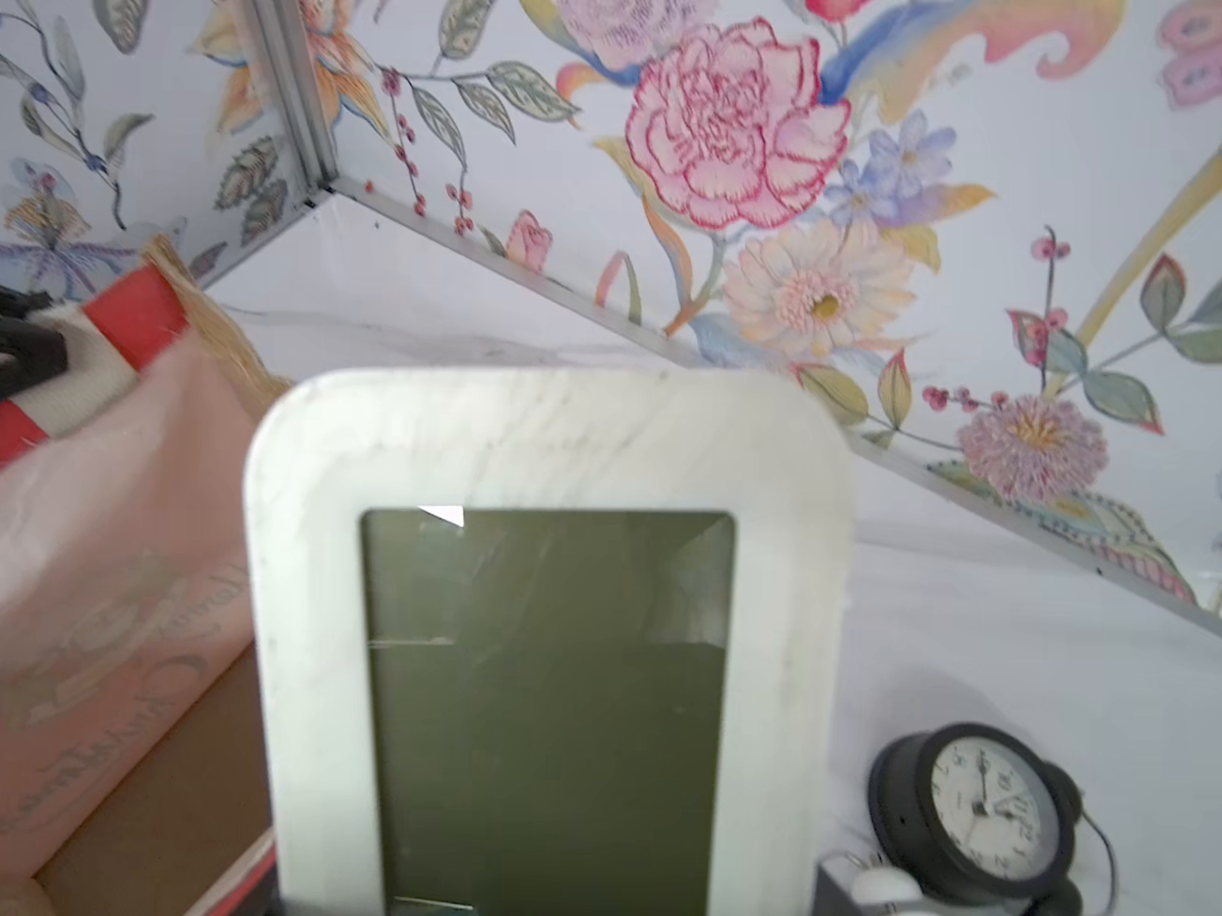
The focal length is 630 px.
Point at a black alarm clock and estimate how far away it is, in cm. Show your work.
Position in the image: (971, 806)
Opposite edges: (953, 903), (1016, 739)
Size in pixels = √((1016 − 953)² + (903 − 739)²) = 176 px
Actual size ≈ 8.9 cm
Depth = focal length × actual size ÷ size in pixels = 630 × 8.9 ÷ 176 = 31.9 cm
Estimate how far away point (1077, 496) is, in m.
0.46
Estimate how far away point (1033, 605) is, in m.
0.43
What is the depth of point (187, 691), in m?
0.38
